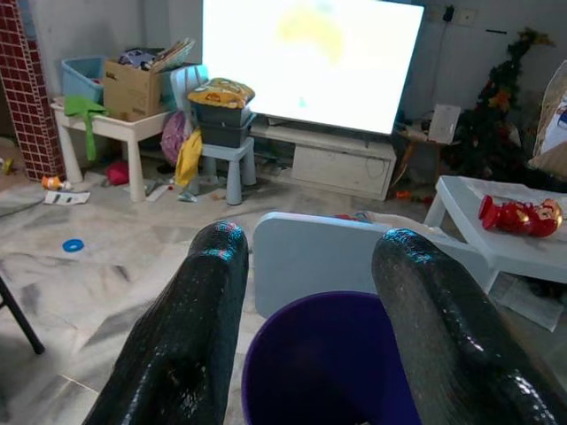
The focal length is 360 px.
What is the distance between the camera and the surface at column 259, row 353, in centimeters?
37.8 cm

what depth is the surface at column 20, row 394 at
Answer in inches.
34.1 in

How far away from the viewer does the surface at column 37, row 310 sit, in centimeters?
107.8 cm

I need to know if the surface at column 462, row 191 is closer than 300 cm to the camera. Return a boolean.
True

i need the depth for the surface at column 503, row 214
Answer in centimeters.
91.1 cm

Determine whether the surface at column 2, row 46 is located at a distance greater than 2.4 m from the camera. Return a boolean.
False

